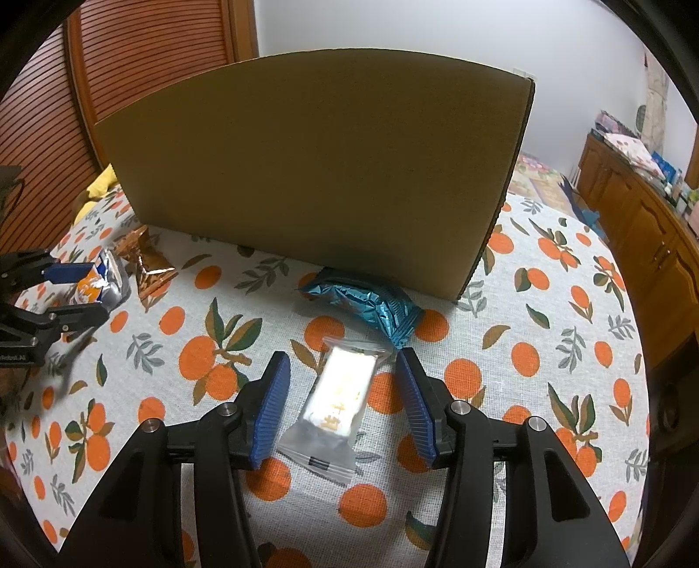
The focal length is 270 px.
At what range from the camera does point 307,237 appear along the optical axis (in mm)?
151

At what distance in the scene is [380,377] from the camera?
122mm

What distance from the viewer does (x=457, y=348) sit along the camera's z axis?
12.9 cm

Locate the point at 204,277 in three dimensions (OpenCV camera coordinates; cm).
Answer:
(-9.4, -0.8, 16.6)

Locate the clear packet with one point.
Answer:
[336, 401]

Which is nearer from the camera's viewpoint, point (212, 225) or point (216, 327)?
point (216, 327)

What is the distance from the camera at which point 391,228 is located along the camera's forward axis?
12.4 cm

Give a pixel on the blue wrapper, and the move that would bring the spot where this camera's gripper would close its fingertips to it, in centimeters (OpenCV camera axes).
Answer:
(367, 303), offset (1.1, -3.0, -0.2)

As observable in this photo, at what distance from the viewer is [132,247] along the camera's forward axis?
0.164m

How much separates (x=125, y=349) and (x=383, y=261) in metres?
0.173

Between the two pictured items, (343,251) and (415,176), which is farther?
(343,251)

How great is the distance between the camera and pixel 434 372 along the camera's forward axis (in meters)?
0.122

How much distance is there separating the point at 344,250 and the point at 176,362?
0.378 feet

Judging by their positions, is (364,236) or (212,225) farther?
(212,225)

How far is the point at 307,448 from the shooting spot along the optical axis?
10.1cm

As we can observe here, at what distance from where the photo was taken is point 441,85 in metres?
0.066

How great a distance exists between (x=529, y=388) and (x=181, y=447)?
157 millimetres

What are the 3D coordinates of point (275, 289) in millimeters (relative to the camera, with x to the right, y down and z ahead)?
(-40, 0, 158)

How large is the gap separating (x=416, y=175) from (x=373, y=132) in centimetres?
2.4
